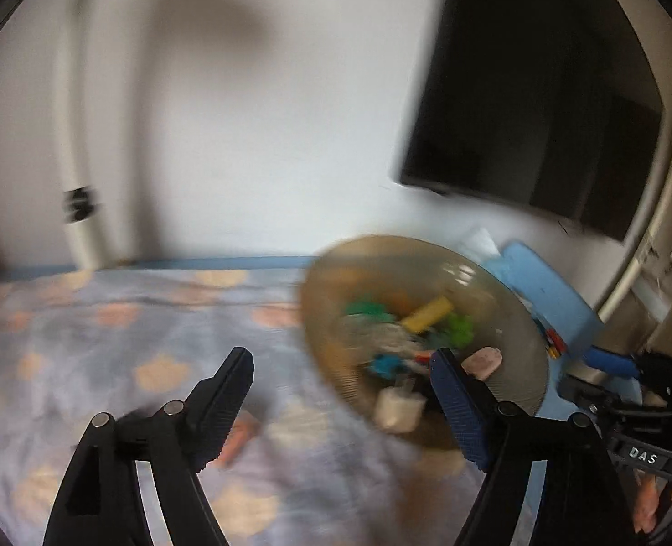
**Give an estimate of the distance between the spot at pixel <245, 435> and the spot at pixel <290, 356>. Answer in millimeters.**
They're about 93 millimeters apart.

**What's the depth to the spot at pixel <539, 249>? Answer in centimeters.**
The camera is 56.9 centimeters from the spot at pixel <539, 249>.

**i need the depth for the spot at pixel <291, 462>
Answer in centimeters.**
Approximately 18.3 centimeters.

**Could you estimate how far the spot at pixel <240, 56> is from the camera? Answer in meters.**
Roughly 0.222 meters from the viewpoint.

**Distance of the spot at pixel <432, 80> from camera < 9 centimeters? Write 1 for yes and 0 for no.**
0

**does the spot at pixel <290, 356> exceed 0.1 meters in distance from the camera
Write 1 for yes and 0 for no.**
1

